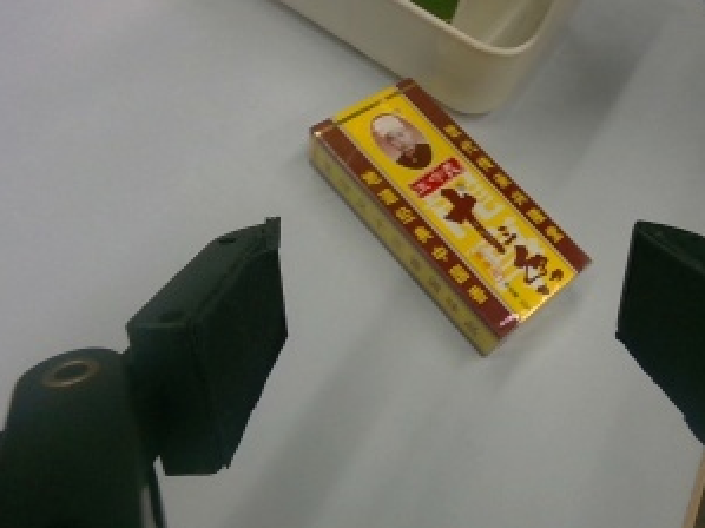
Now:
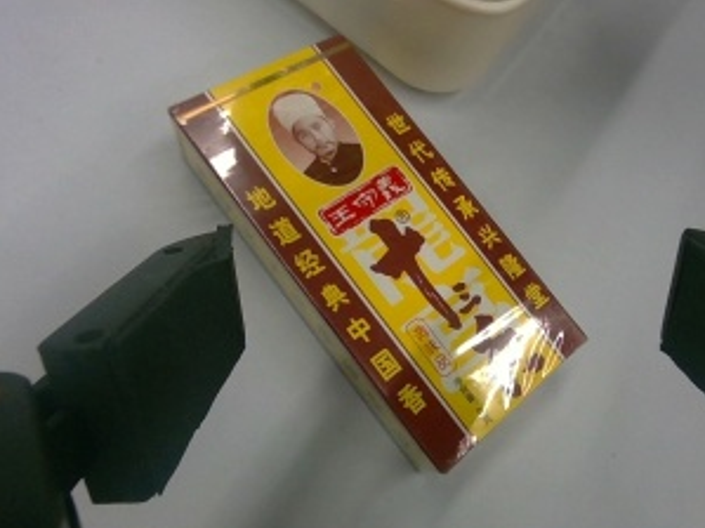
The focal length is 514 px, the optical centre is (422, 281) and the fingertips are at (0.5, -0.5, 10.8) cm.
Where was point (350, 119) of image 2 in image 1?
[421, 129]
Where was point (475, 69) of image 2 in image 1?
[500, 94]
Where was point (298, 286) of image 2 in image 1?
[398, 230]
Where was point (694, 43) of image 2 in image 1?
[662, 70]
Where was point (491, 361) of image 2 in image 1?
[527, 273]
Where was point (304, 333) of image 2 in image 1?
[398, 270]
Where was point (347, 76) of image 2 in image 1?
[417, 103]
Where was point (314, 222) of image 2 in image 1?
[406, 191]
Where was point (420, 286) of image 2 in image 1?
[476, 228]
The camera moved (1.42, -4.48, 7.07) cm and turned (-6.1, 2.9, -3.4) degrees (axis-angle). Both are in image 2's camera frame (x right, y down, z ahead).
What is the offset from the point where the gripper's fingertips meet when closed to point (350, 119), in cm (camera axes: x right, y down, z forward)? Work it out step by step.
Same point in image 1: (421, 129)
Lens distortion: small
With the camera's turn undone = (421, 129) rotated by (6.1, -2.9, 3.4) degrees = (405, 67)
Shift in x = 405 - 350 = 55 px
Pixels from centre = 405 - 422 = -17 px
Depth = (focal length * move right - pixels from centre * move ahead) / shift = (514 * 1.42 - (-17) * 7.07) / 55 = (729.88 - (-120.19)) / 55 = 850.07 / 55 = 15.5 cm
Right of the camera = (x - centre x) * depth / focal length = (350 - 422) * 15.5 / 514 = -2.2 cm
Down from the camera = (y - centre y) * depth / focal length = (119 - 281) * 15.5 / 514 = -4.9 cm
From the fingertips = (right, down, depth) - fingertips = (-2.2, -4.9, 15.5) - (0.5, -0.5, 10.8) = (-2.7, -4.4, 4.7) cm
If I closed now, would that point be between the fingertips? no
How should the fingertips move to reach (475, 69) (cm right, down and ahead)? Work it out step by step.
Same point in image 1: (500, 94)
Lens distortion: small
With the camera's turn undone = (500, 94) rotated by (6.1, -2.9, 3.4) degrees = (490, 35)
Shift in y = 35 - 69 = -34 px
Pixels from centre = 35 - 281 = -246 px
Depth = (focal length * move down - pixels from centre * move ahead) / shift = (514 * (-4.48) - (-246) * 7.07) / (-34) = (-2302.72 - (-1739.22)) / (-34) = -563.5 / (-34) = 16.6 cm
Right of the camera = (x - centre x) * depth / focal length = (475 - 422) * 16.6 / 514 = 1.7 cm
Down from the camera = (y - centre y) * depth / focal length = (69 - 281) * 16.6 / 514 = -6.8 cm
From the fingertips = (right, down, depth) - fingertips = (1.7, -6.8, 16.6) - (0.5, -0.5, 10.8) = (1.2, -6.3, 5.8) cm
If I closed now, would that point be between the fingertips? no
